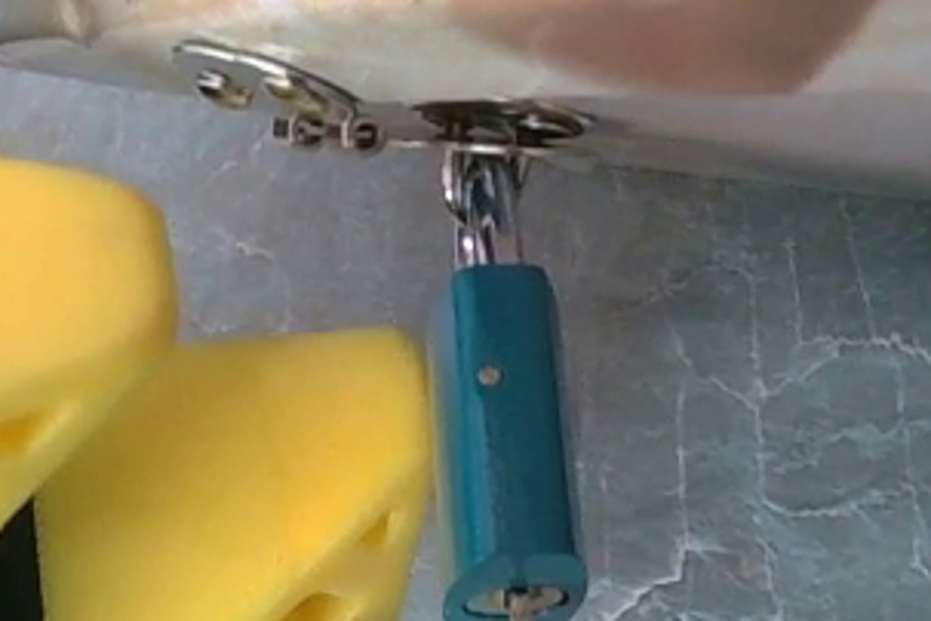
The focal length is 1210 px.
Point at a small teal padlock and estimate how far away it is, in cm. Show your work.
Pixel: (508, 496)
Edges: (489, 156), (517, 610)
Apparent size = sqrt((517 - 489)**2 + (610 - 156)**2) = 455 px
Real size ~ 3.6 cm
Distance from the camera = focal length * real size / apparent size = 1210 * 3.6 / 455 = 9.6 cm
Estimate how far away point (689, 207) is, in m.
0.166
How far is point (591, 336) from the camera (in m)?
0.180
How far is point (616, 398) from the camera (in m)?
0.175
